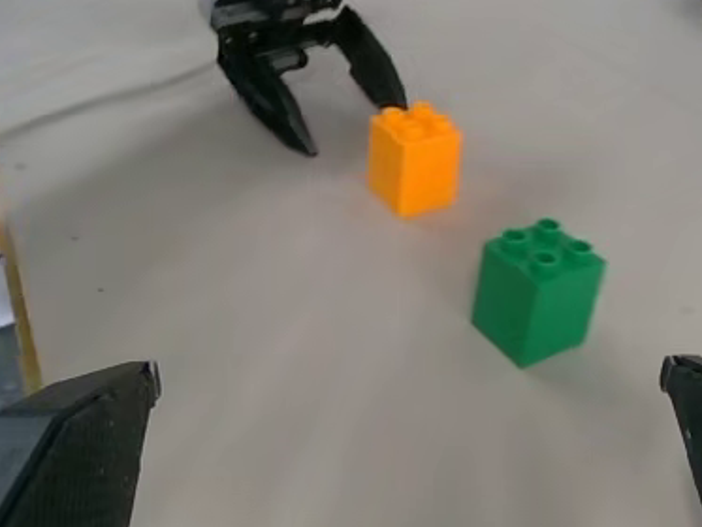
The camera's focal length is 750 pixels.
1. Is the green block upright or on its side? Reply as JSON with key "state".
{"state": "upright"}
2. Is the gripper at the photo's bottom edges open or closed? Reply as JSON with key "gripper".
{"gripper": "open"}
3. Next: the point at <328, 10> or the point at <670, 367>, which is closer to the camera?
point at <670, 367>
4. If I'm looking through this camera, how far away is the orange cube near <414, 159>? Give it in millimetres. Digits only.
337
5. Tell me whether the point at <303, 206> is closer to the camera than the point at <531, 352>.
nope
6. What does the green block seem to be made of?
The green block seems to be made of plastic.
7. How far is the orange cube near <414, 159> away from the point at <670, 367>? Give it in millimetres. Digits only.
246
